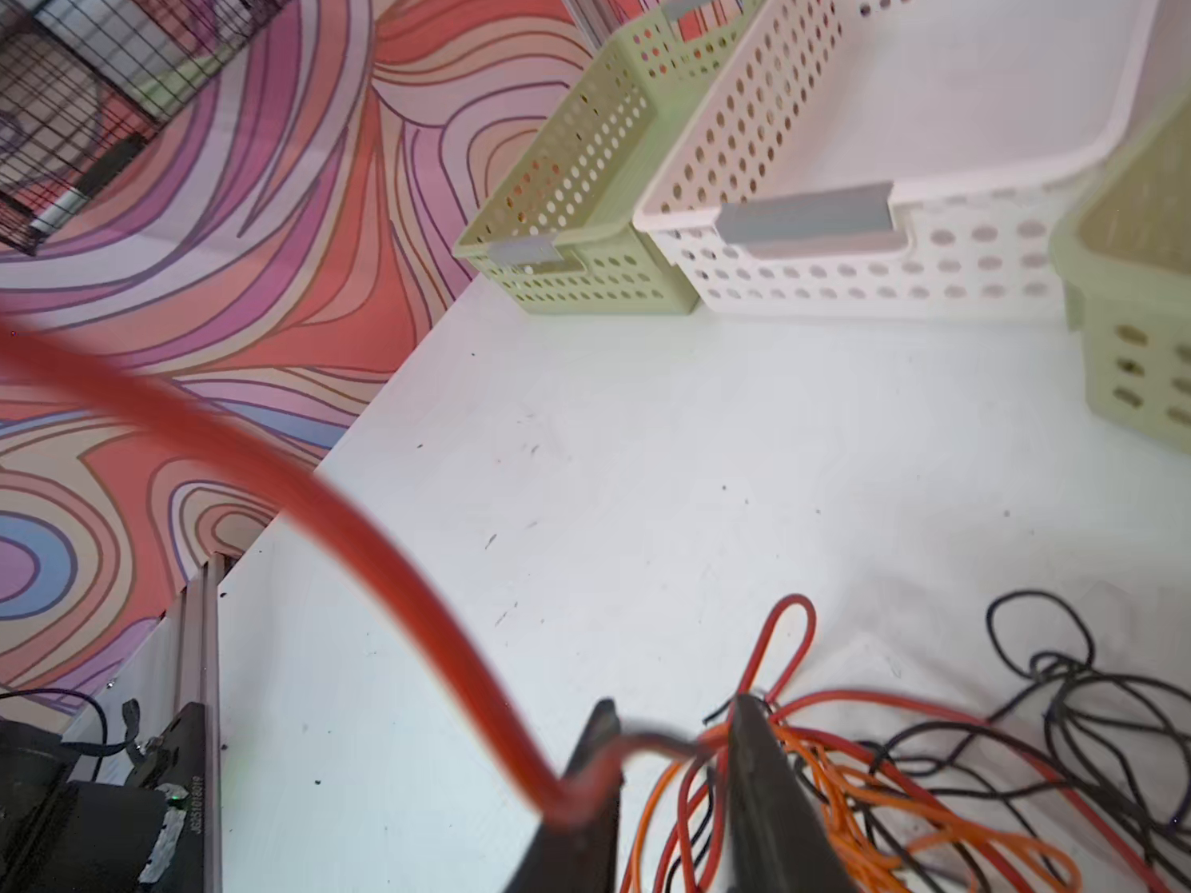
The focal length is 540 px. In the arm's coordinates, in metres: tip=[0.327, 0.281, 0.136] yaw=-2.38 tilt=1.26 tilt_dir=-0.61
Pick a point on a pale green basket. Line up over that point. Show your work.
Pale green basket: at (549, 238)
Spot straight below the gripper: (659, 724)
Gap right in the picture: about -0.101 m
Gap up in the picture: about 0.284 m
Picture right, in the arm's axes = (cos(yaw), sin(yaw)) = (cos(-2.38), sin(-2.38)) = (-0.724, -0.690)
Picture up, in the arm's axes = (-sin(yaw), cos(yaw)) = (0.690, -0.724)
Move = gap right * picture right + gap up * picture up = -0.101 * (-0.724, -0.690) + 0.284 * (0.690, -0.724) = (0.269, -0.136) m
Goal = tip + move = (0.327, 0.281) + (0.269, -0.136) = (0.596, 0.145) m
Length of the move = sqrt(0.269^2 + (-0.136)^2) = 0.301 m
Lined up to begin with (within 0.02 m)? 0.301 >= 0.02, so no
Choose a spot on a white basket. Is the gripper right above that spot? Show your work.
White basket: at (912, 118)
Spot straight below the gripper: (659, 724)
Gap right in the picture: about 0.124 m
Gap up in the picture: about 0.336 m
Picture right, in the arm's axes = (cos(yaw), sin(yaw)) = (cos(-2.38), sin(-2.38)) = (-0.724, -0.690)
Picture up, in the arm's axes = (-sin(yaw), cos(yaw)) = (0.690, -0.724)
Move = gap right * picture right + gap up * picture up = 0.124 * (-0.724, -0.690) + 0.336 * (0.690, -0.724) = (0.142, -0.329) m
Goal = tip + move = (0.327, 0.281) + (0.142, -0.329) = (0.469, -0.048) m
Length of the move = sqrt(0.142^2 + (-0.329)^2) = 0.358 m
Lined up (within 0.02 m)? 0.358 >= 0.02, so no
